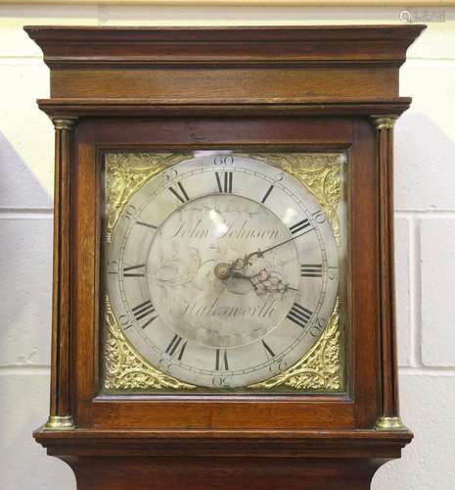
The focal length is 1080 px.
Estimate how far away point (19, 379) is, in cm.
151.8
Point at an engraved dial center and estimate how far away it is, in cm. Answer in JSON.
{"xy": [212, 276], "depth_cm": 135.3}
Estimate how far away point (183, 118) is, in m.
1.350
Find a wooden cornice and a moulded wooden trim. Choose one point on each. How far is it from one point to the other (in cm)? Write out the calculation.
Wooden cornice: pixel (221, 45), depth ≈ 133.5 cm
Moulded wooden trim: pixel (224, 443), depth ≈ 132.2 cm
Offset in the image plane ≈ 48.7 cm
Depth offset = 133.5 - 132.2 = 1.3 cm
Straight-line distance = √(offset in the image plane² + depth offset²) = √(48.7² + 1.3²) = 48.7 cm
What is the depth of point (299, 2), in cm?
153.6
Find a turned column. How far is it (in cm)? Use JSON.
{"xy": [386, 274], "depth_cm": 132.7}
